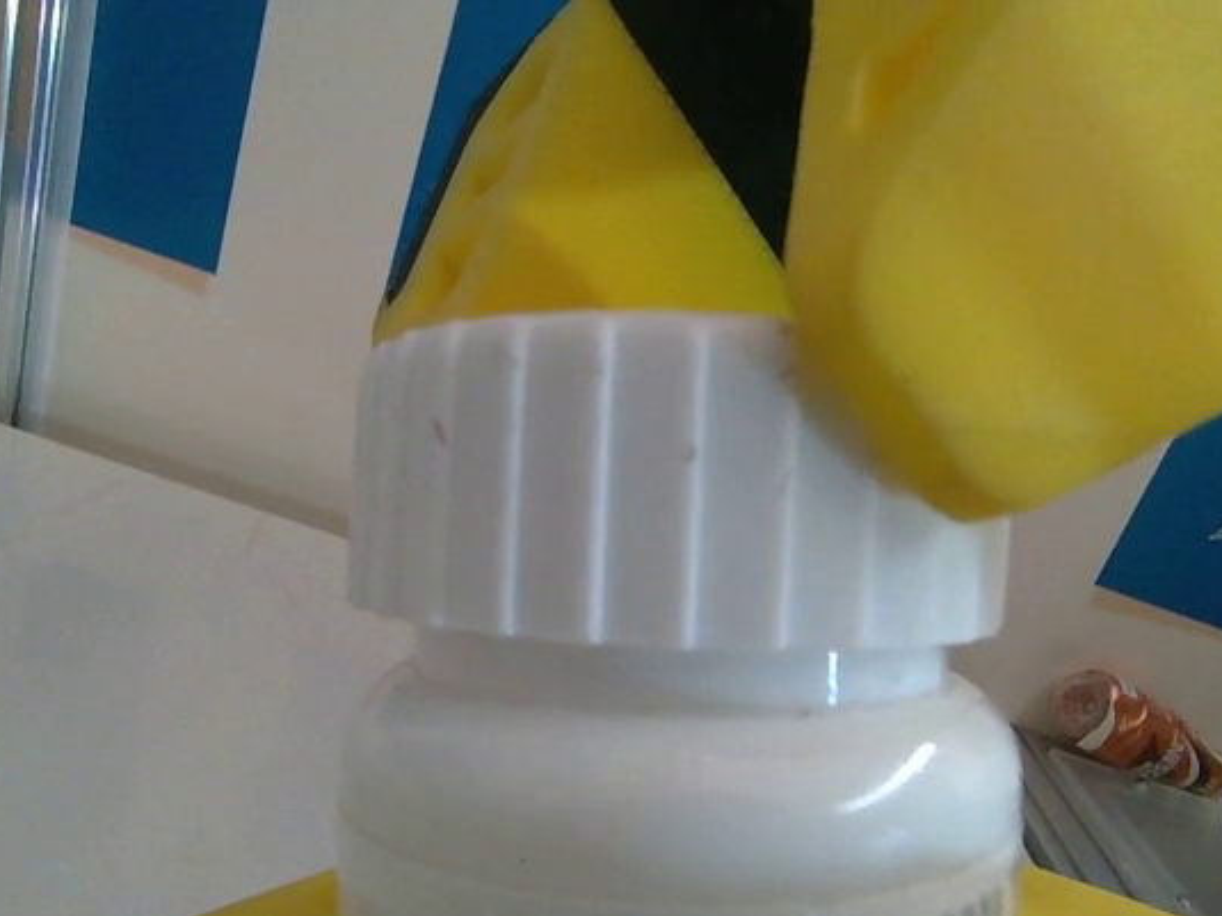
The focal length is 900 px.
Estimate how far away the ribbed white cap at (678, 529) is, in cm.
5.4
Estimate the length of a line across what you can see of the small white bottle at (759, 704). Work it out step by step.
True size ≈ 4.5 cm
Edge pixels: (371, 704), (985, 704)
Size in the image = 985 − 371 = 614 px
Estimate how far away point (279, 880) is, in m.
0.32
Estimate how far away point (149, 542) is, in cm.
50.3
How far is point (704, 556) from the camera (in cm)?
5.5
